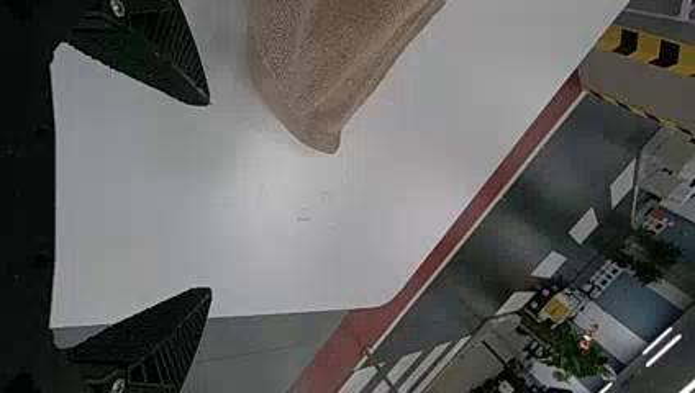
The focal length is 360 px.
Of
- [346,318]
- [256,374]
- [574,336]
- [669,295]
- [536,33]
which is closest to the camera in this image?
[536,33]

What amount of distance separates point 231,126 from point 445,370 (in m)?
7.139

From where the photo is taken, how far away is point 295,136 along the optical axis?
30.1cm

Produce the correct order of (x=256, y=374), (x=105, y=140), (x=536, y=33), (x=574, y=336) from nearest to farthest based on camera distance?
(x=105, y=140) < (x=536, y=33) < (x=256, y=374) < (x=574, y=336)

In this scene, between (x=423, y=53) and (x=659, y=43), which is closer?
(x=423, y=53)

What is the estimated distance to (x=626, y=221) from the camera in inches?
379.20

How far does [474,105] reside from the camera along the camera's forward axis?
43.7 cm

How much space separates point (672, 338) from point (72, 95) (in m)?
13.797

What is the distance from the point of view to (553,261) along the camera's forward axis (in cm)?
649.9

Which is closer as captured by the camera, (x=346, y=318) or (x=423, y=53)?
(x=423, y=53)

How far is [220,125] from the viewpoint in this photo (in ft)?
0.864

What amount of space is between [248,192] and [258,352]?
81.34 inches

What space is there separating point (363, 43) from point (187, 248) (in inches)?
8.78

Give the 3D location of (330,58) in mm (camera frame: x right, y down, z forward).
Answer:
(-17, -101, 260)

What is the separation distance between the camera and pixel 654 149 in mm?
5365

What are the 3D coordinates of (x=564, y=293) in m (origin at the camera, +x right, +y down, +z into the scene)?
(4.656, 2.178, 7.763)

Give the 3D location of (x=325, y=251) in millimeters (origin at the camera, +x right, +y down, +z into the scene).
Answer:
(-33, 67, 426)

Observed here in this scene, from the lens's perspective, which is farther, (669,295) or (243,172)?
(669,295)

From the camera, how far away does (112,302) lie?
0.293 meters

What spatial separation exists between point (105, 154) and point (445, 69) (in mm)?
310

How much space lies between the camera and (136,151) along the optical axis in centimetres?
24.0

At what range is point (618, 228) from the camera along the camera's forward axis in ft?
31.030

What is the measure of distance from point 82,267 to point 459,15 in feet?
1.266
